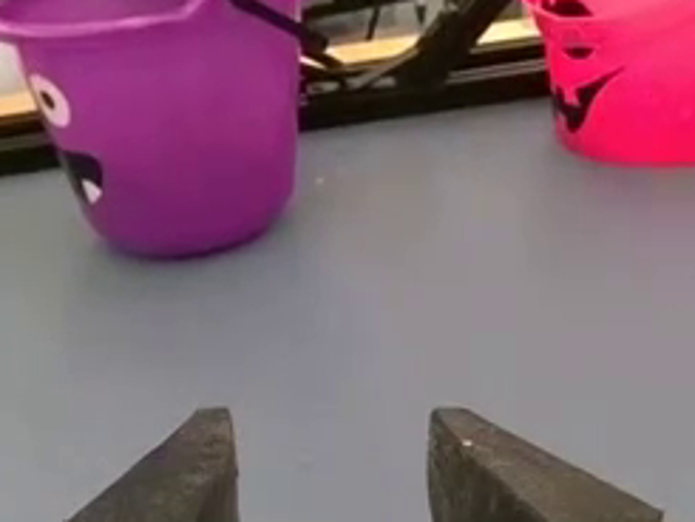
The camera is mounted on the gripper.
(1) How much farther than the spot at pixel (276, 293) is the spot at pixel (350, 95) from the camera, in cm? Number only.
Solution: 17.6
